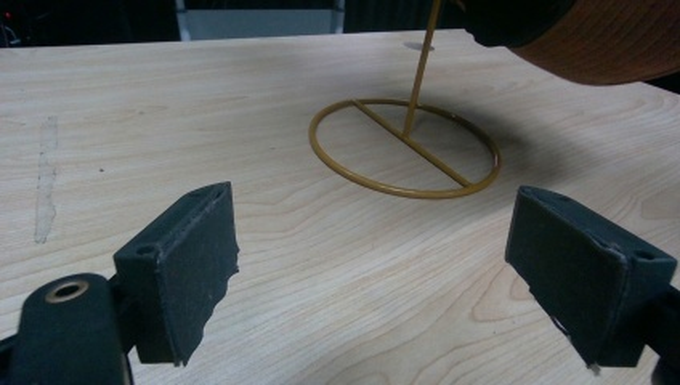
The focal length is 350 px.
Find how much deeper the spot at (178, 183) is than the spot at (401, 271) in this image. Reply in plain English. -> Around 0.045 m, I think.
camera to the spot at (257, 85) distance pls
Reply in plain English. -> Close to 0.372 m.
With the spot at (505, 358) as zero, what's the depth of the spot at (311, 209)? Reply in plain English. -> About 0.072 m further away.
